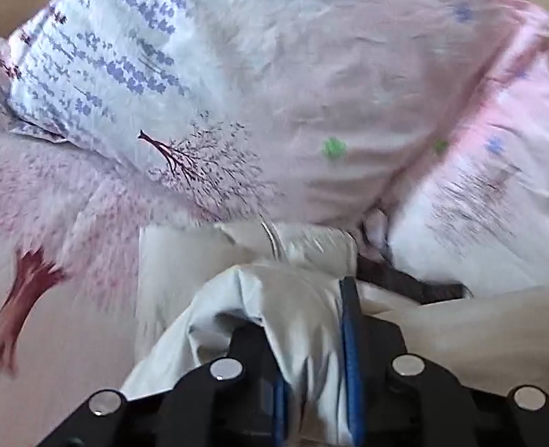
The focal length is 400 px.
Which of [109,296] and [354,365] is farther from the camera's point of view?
[109,296]

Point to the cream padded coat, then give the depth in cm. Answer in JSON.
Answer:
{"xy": [311, 354], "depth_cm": 9.4}

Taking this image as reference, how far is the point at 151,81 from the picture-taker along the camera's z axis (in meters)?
0.305

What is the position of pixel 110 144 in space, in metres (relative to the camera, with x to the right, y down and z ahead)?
(-0.146, -0.067, 0.326)

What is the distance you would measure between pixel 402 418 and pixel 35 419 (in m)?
0.235

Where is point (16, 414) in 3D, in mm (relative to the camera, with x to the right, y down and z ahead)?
(-165, 122, 191)

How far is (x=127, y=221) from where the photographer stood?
33.2 centimetres

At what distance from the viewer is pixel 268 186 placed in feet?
1.190

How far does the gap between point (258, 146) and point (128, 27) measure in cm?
15.6

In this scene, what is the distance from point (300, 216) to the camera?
385 mm

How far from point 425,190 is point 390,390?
418 millimetres

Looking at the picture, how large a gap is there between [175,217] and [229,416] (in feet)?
0.999

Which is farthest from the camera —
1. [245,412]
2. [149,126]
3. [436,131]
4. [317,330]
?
[436,131]

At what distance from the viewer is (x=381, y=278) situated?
0.429m

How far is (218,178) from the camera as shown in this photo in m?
0.352

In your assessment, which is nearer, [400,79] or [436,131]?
[400,79]

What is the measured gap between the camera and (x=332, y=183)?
38.2 centimetres

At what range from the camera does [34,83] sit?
29.4 cm
